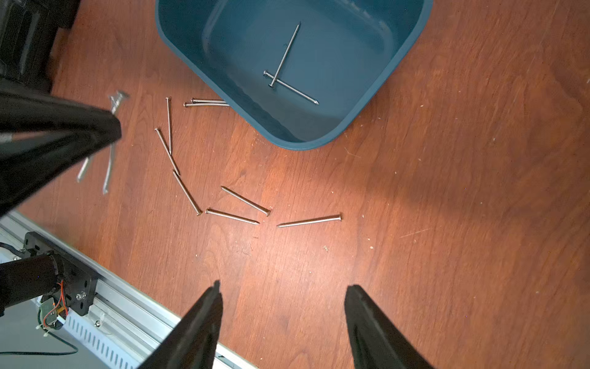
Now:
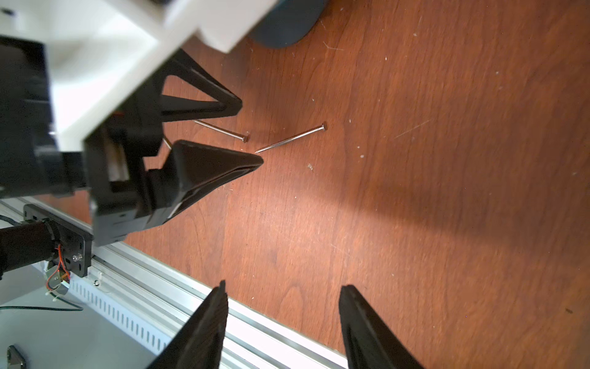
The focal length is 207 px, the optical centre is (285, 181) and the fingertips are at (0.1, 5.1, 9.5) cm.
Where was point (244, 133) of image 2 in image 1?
[267, 207]
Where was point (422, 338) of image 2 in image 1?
out of view
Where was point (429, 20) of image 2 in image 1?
[431, 151]
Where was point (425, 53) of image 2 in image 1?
[427, 175]
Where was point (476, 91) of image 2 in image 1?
[465, 213]
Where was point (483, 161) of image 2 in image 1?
[470, 270]
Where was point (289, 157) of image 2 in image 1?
[307, 236]
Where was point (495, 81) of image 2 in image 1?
[480, 209]
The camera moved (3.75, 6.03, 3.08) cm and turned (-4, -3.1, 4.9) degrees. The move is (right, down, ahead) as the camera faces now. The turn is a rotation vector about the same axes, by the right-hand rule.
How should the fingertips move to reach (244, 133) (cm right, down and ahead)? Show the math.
Same point in image 1: (267, 207)
Lens distortion: small, but non-square pixels can throw off triangulation
Estimated depth ≈ 21.7 cm
Right of the camera ≈ -4.3 cm
Down from the camera ≈ -4.7 cm
From the fingertips = (right, down, depth) - fingertips = (-4.3, -4.7, 21.7) - (0.1, 5.1, 9.5) = (-4.4, -9.8, 12.2) cm
Would closing now pinch that exact spot? no
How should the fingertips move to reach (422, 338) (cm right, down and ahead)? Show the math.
Same point in image 1: out of view, so can't triangulate
Estimated depth ≈ 17.5 cm
Right of the camera ≈ 11.6 cm
Down from the camera ≈ 12.4 cm
From the fingertips = (right, down, depth) - fingertips = (11.6, 12.4, 17.5) - (0.1, 5.1, 9.5) = (11.5, 7.3, 8.0) cm
Would closing now pinch that exact spot? no
